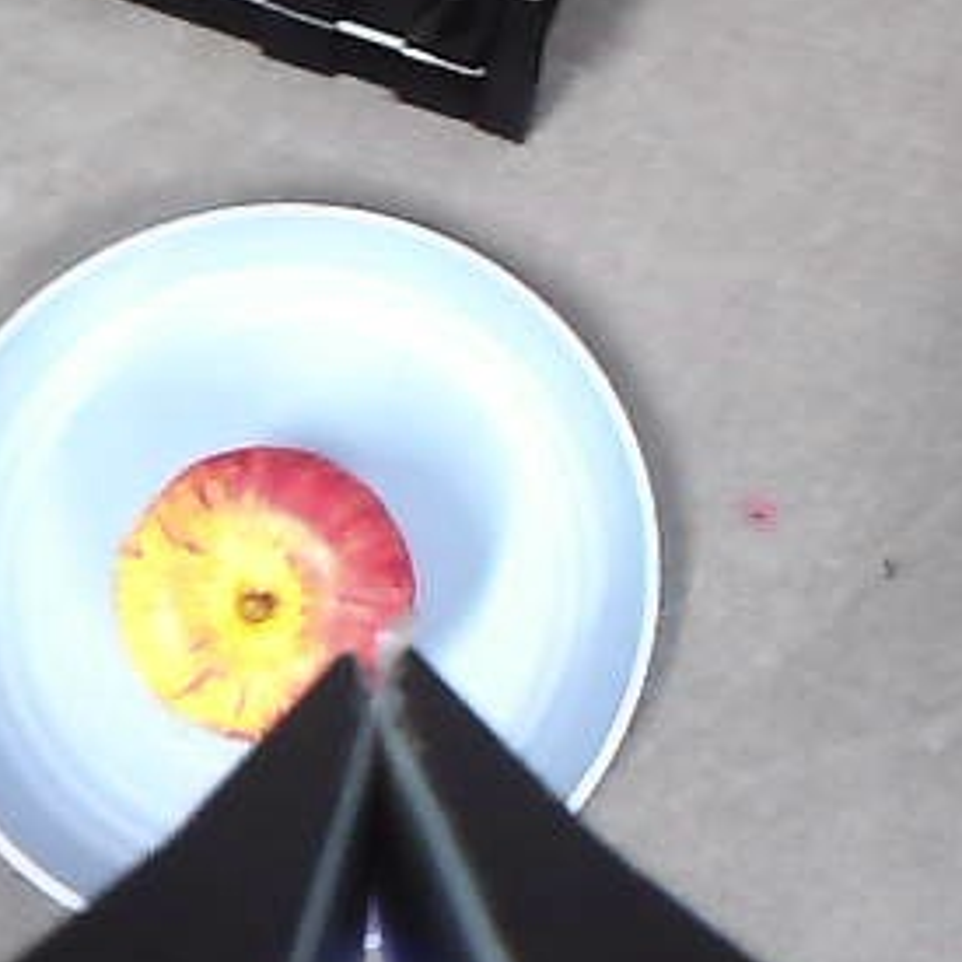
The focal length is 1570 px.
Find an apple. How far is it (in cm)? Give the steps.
Location: (267, 564)
Endpoints: (133, 662), (377, 499)
Apparent size = √((377 - 133)² + (662 - 499)²) = 293 px
Actual size ≈ 6.9 cm
Depth = focal length · actual size / apparent size = 1570 · 6.9 / 293 = 37.0 cm
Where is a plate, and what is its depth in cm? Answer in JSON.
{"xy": [351, 337], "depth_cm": 45.4}
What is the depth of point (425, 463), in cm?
44.2
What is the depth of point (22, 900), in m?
0.412
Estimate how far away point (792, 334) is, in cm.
45.1
